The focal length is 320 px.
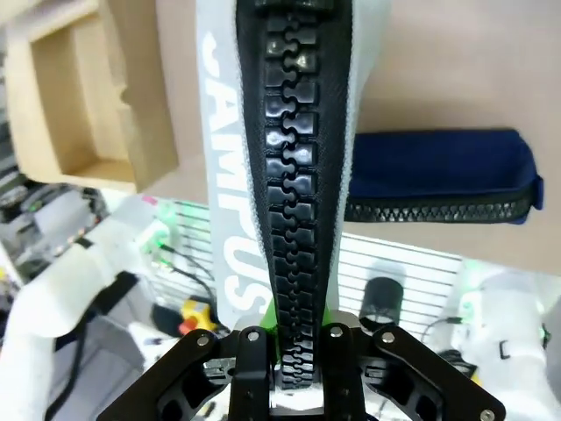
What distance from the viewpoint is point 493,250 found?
1.052ft

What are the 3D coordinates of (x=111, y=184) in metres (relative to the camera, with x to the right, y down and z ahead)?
(-0.226, -0.043, 0.387)

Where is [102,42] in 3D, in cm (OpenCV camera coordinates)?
(-25.5, -24.9, 35.8)

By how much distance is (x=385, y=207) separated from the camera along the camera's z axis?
0.814ft

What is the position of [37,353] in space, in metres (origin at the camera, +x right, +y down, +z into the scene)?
(-0.442, 0.247, 0.421)

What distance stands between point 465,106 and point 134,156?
36.1 centimetres

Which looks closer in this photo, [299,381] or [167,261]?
[299,381]

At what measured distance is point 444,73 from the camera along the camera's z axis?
0.829ft

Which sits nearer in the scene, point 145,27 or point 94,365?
point 145,27

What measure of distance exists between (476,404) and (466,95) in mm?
281

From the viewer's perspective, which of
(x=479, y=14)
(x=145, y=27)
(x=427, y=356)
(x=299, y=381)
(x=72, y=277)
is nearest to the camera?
(x=427, y=356)

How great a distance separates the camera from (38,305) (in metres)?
0.43

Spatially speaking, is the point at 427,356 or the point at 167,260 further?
the point at 167,260

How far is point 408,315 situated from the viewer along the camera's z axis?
59.8cm

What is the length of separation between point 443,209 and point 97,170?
0.46 metres

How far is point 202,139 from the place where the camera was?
39.3 cm

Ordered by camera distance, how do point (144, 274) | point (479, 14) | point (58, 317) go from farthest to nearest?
point (144, 274), point (58, 317), point (479, 14)

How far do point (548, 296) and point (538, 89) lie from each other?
1.420 ft

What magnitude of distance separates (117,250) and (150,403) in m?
0.62

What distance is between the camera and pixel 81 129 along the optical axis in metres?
0.43

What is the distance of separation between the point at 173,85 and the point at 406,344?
38.0cm

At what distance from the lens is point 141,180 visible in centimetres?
36.0

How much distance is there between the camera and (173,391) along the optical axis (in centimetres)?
8.6
